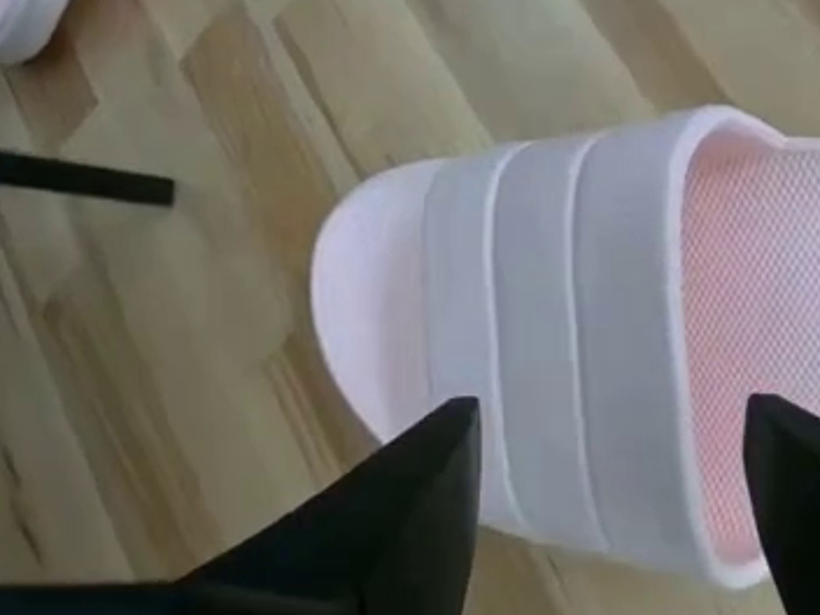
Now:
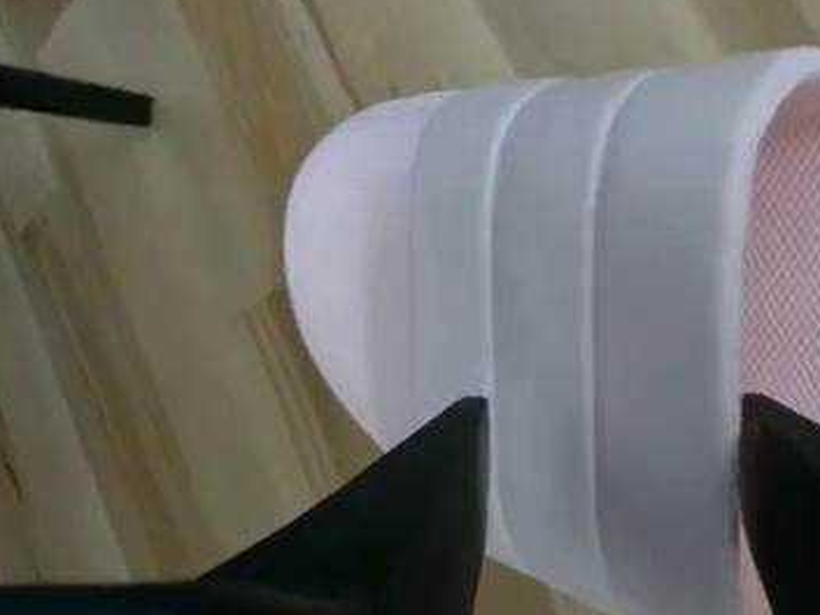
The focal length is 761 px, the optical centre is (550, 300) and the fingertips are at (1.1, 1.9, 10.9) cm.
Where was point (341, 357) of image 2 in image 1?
[363, 384]
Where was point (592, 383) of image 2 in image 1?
[579, 380]
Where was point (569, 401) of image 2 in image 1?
[562, 396]
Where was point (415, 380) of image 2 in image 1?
[432, 394]
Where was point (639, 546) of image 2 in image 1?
[626, 494]
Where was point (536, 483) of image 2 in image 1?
[539, 451]
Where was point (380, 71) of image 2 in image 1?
[377, 146]
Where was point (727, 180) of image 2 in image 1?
[666, 215]
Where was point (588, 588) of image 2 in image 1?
[581, 534]
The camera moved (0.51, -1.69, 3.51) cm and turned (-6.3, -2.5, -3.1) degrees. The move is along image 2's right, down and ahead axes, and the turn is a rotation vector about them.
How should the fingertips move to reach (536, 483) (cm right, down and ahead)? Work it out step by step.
In image 1: (539, 451)
Lens distortion: small
Corrected for the turn = (539, 451) rotated by (6.3, 2.5, 3.1) degrees = (566, 366)
Shift in y = 366 − 483 = -117 px
Pixels from centre = 366 − 300 = 66 px
Depth = (focal length × move down − pixels from centre × move ahead) / shift = (761 × (-1.69) − 66 × 3.51) / (-117) = (-1286.09 − 231.66) / (-117) = -1517.75 / (-117) = 13.0 cm
Right of the camera = (x − centre x) × depth / focal length = (536 − 550) × 13.0 / 761 = -0.2 cm
Down from the camera = (y − centre y) × depth / focal length = (483 − 300) × 13.0 / 761 = 3.1 cm
From the fingertips = (right, down, depth) − fingertips = (-0.2, 3.1, 13.0) − (1.1, 1.9, 10.9) = (-1.3, 1.2, 2.1) cm
Is that point where the fingertips would close? no
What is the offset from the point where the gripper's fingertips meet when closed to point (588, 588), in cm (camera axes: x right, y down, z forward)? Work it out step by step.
In image 1: (581, 534)
Lens distortion: small
Corrected for the turn = (581, 534) rotated by (6.3, 2.5, 3.1) degrees = (603, 448)
Shift in y = 448 − 588 = -140 px
Pixels from centre = 448 − 300 = 148 px
Depth = (focal length × move down − pixels from centre × move ahead) / shift = (761 × (-1.69) − 148 × 3.51) / (-140) = (-1286.09 − 519.48) / (-140) = -1805.57 / (-140) = 12.9 cm
Right of the camera = (x − centre x) × depth / focal length = (588 − 550) × 12.9 / 761 = 0.6 cm
Down from the camera = (y − centre y) × depth / focal length = (588 − 300) × 12.9 / 761 = 4.9 cm
From the fingertips = (right, down, depth) − fingertips = (0.6, 4.9, 12.9) − (1.1, 1.9, 10.9) = (-0.5, 3.0, 2.0) cm
Is that point where the fingertips would close? no
